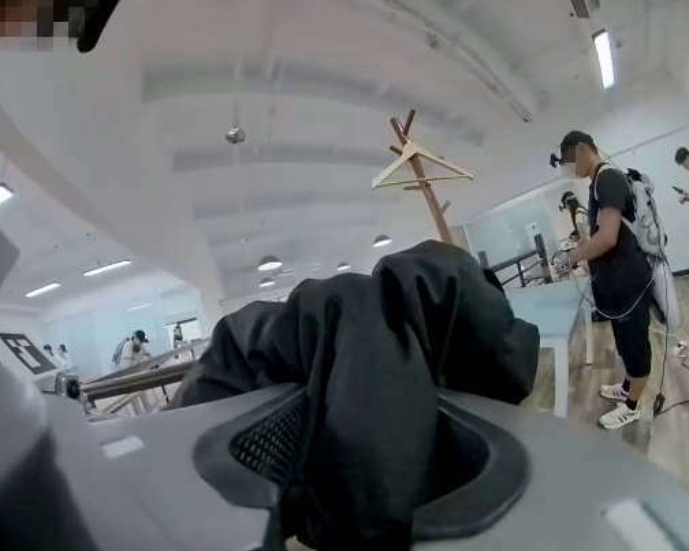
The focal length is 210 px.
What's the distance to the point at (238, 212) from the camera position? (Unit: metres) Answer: 4.710 m
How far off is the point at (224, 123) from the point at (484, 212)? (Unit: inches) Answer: 215.0 in
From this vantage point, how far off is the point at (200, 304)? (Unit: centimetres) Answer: 498.1 cm
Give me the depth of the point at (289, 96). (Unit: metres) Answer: 2.118 m
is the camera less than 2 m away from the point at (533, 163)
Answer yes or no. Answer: No
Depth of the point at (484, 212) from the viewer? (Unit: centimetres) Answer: 434.7 cm
